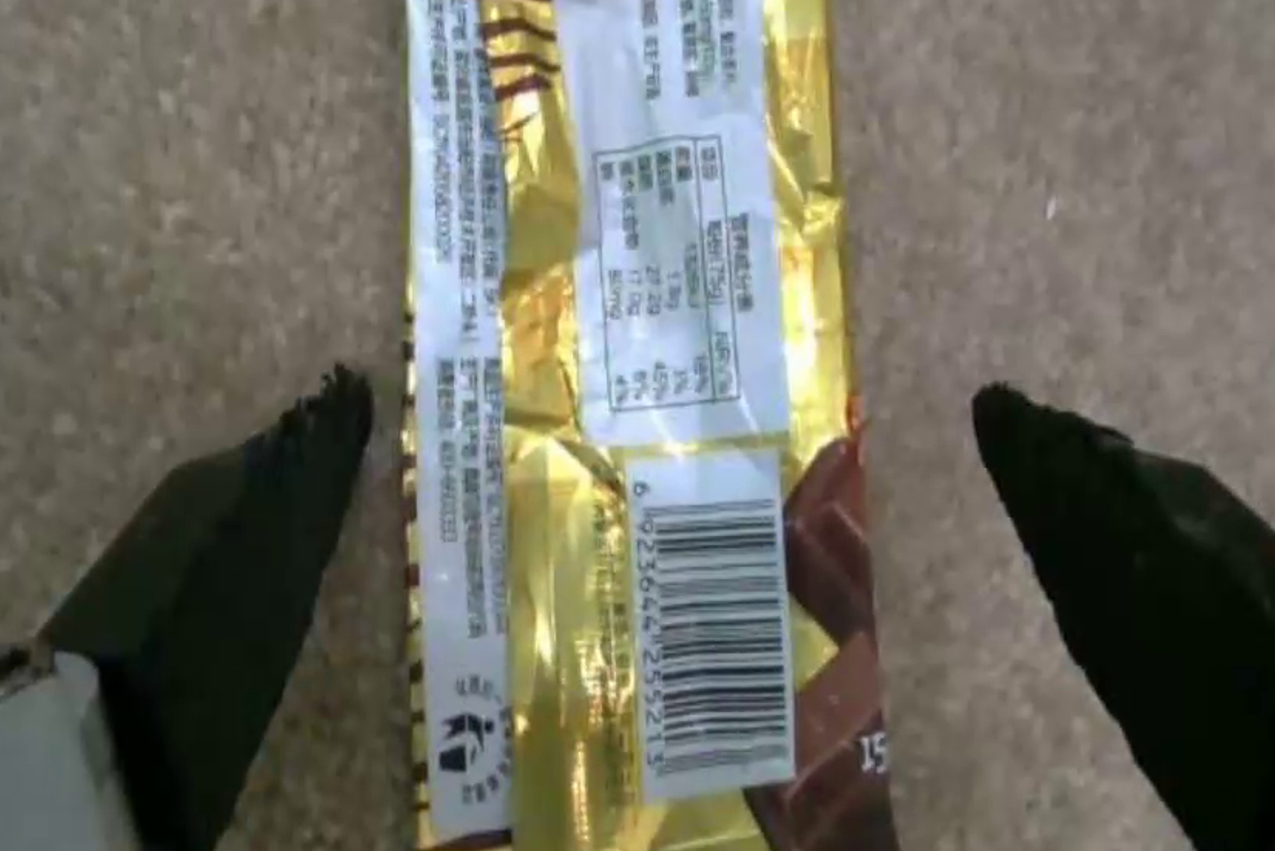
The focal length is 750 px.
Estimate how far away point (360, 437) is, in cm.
11.7
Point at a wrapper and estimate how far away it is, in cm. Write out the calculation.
Position in the image: (701, 740)
Endpoints: (503, 380), (850, 364)
Apparent span = sqrt((850 - 503)^2 + (380 - 364)^2) = 347 px
Actual span: about 5.8 cm
Depth = focal length * actual span / apparent span = 750 * 5.8 / 347 = 12.5 cm
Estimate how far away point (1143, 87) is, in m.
0.182
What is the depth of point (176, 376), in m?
0.110
